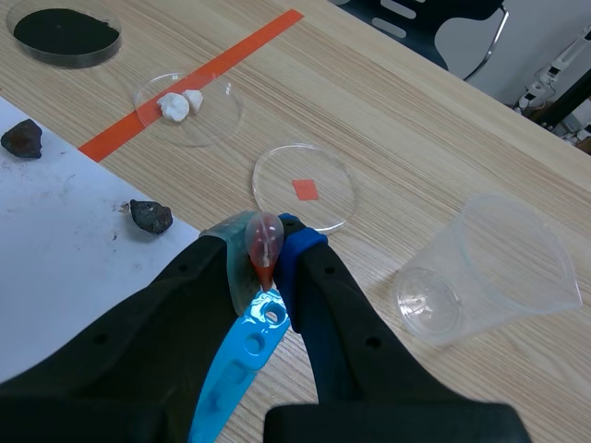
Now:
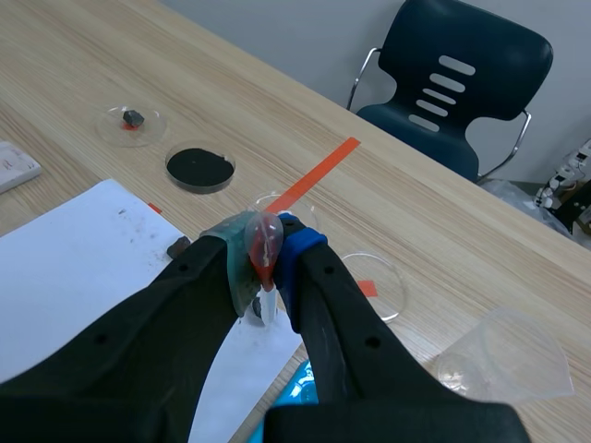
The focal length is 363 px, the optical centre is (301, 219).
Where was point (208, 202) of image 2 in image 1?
[78, 79]
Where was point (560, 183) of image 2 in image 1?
[529, 102]
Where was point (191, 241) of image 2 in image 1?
[47, 130]
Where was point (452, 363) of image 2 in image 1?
[414, 279]
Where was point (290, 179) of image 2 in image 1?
[204, 54]
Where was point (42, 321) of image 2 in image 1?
out of view
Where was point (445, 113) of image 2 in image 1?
[413, 15]
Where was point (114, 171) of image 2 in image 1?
out of view
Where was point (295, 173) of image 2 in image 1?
[212, 47]
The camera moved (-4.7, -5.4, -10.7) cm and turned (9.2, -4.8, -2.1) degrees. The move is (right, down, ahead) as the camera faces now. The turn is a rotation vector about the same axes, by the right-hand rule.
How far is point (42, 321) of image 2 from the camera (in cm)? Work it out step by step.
Same point in image 1: out of view, so can't triangulate
Depth by eye: about 31.8 cm
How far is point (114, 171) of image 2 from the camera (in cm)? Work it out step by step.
Same point in image 1: out of view, so can't triangulate
Depth by eye: about 44.2 cm
